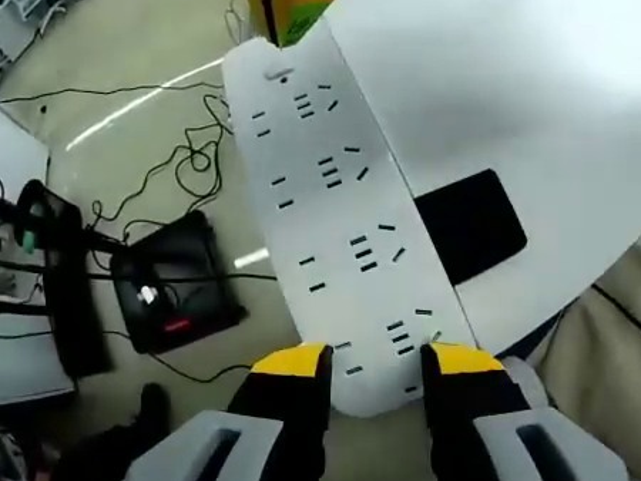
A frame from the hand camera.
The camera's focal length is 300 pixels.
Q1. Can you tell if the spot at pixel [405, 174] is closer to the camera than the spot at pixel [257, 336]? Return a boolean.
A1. true

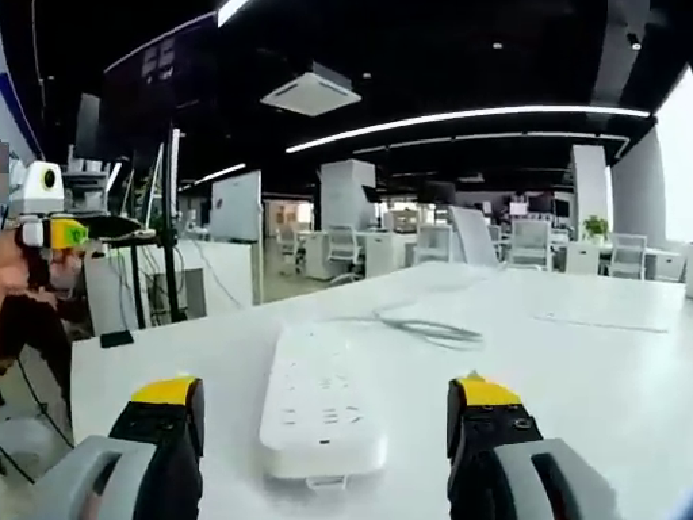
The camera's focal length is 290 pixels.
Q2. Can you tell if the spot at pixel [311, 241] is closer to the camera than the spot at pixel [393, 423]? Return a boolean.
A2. false

